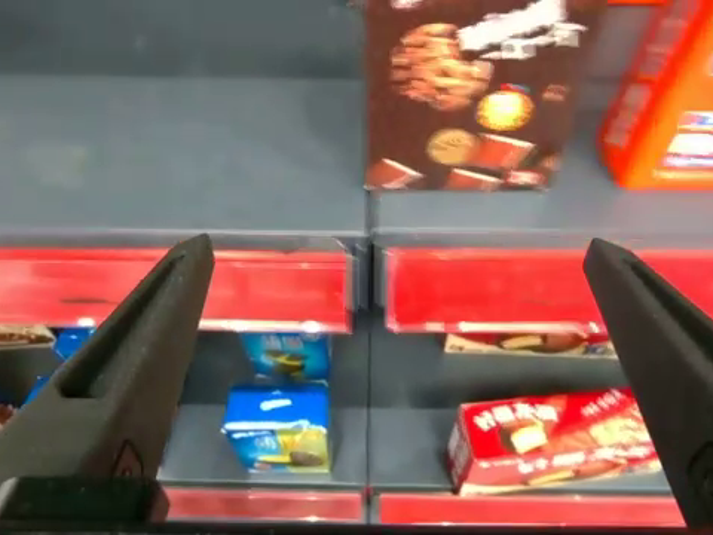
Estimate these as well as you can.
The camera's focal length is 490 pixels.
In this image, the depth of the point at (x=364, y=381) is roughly 582 mm.
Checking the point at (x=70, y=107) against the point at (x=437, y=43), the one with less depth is the point at (x=437, y=43).
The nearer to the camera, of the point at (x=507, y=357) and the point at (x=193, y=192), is the point at (x=193, y=192).
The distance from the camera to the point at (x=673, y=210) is 226 mm.
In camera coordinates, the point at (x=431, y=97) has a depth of 199 mm.
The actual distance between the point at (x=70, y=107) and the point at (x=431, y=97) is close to 220 mm.
